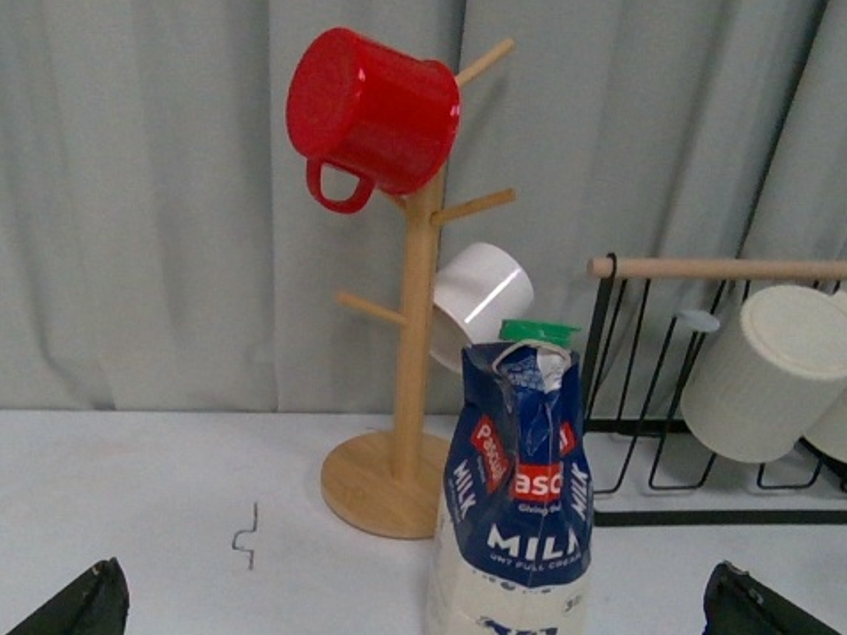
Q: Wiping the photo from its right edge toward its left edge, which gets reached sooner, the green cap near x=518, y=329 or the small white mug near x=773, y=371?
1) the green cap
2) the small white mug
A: 2) the small white mug
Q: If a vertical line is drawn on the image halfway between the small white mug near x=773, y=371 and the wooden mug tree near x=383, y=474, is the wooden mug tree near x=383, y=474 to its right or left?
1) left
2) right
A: 1) left
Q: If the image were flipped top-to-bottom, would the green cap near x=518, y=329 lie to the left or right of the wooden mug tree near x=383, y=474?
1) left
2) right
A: 2) right
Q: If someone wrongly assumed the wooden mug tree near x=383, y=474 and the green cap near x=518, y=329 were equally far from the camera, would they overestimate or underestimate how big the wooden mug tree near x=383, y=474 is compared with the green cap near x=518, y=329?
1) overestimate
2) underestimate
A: 2) underestimate
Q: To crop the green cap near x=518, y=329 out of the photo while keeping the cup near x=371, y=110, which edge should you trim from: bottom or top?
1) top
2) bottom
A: 2) bottom
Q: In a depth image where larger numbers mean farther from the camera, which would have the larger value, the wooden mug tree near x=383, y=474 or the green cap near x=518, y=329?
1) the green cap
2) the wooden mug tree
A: 2) the wooden mug tree
